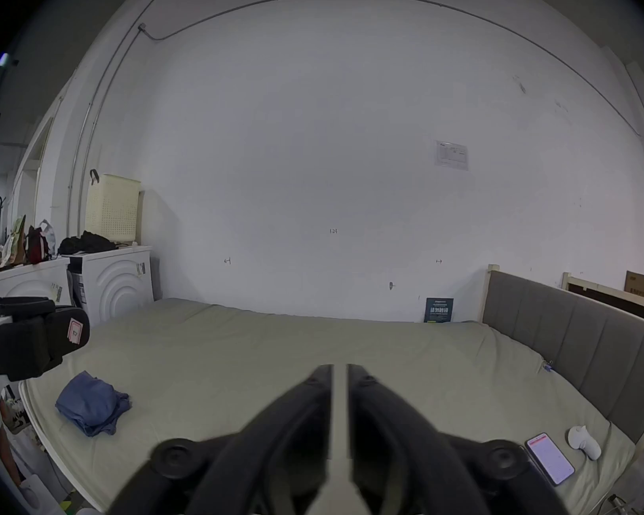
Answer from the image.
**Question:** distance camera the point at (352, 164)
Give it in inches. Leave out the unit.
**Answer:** 47.2

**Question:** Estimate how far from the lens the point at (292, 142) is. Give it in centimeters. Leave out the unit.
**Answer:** 123.4

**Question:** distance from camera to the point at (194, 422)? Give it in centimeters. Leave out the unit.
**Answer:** 38.4

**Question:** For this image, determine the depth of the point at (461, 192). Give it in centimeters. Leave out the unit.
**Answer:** 112.0

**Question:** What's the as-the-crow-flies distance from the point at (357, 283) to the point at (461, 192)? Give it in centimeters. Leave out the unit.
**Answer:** 82.4

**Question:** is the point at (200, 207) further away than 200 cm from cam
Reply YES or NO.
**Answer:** NO.

